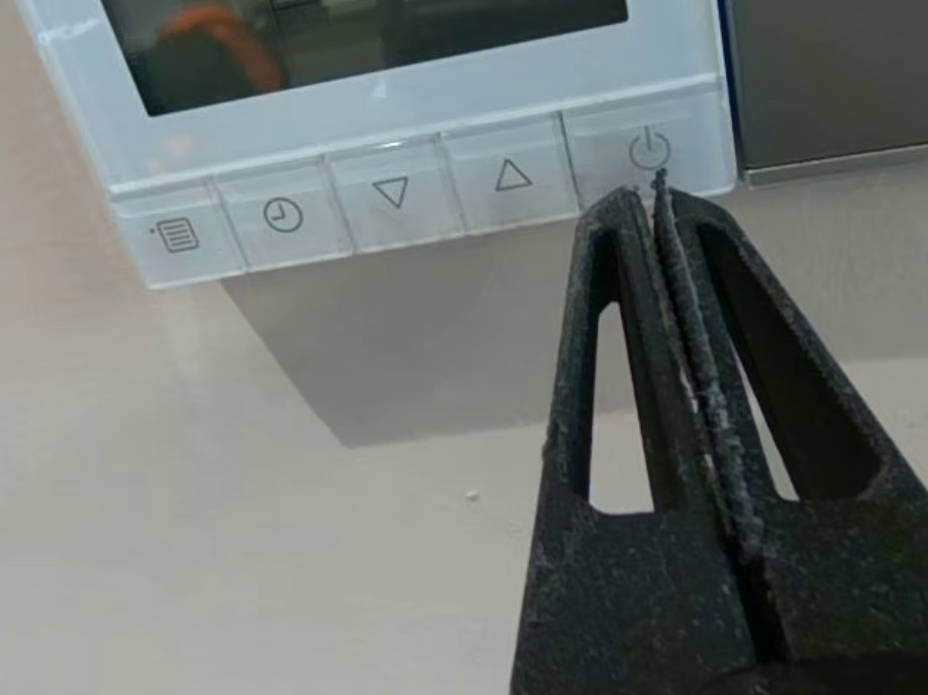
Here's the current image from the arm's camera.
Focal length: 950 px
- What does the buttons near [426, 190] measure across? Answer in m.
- 0.015 m
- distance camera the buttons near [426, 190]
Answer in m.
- 0.124 m
